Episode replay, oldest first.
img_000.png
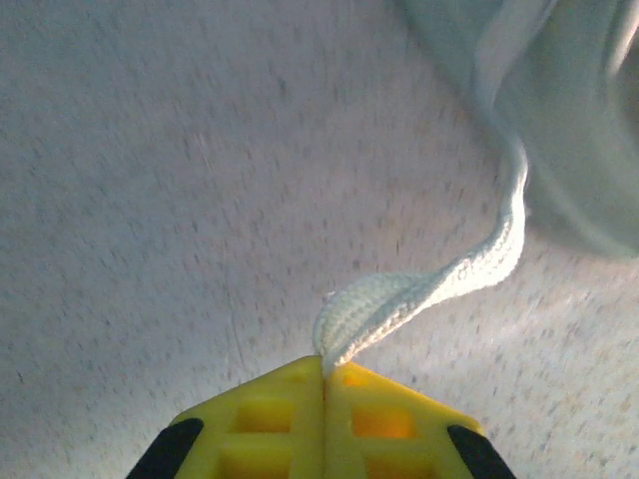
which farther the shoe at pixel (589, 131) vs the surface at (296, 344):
The surface at (296, 344)
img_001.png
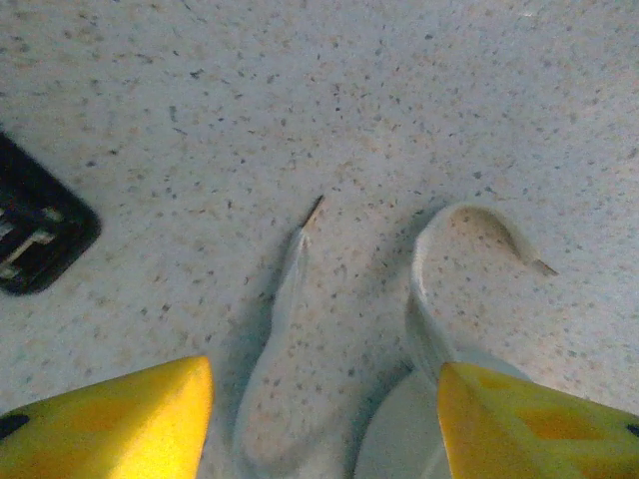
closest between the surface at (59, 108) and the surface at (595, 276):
The surface at (59, 108)
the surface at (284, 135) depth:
16cm
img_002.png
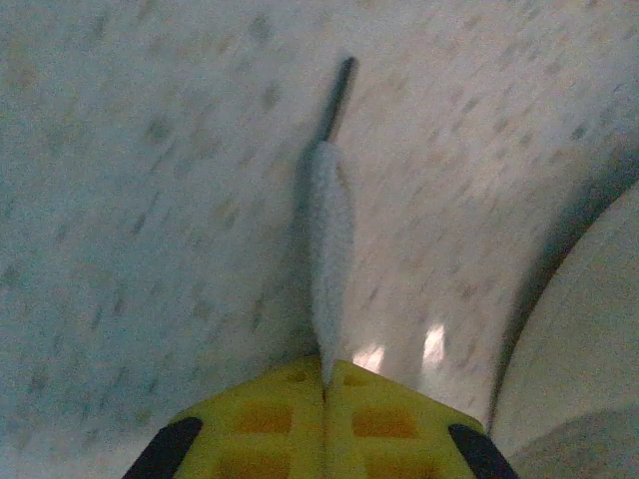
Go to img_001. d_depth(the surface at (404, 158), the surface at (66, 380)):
4cm
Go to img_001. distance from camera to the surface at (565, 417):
7cm
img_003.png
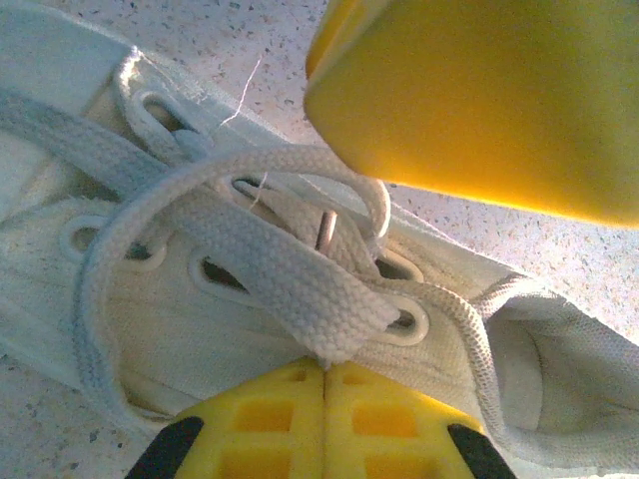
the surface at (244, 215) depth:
8cm
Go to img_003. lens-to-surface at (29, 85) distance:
9cm
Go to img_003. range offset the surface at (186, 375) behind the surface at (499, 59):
7cm
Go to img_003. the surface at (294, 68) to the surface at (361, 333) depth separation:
11cm
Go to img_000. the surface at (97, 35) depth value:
22cm
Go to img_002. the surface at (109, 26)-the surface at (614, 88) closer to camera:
The surface at (109, 26)
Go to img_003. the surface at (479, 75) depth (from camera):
3cm
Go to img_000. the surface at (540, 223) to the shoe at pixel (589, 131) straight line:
5cm
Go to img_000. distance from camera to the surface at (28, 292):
26cm
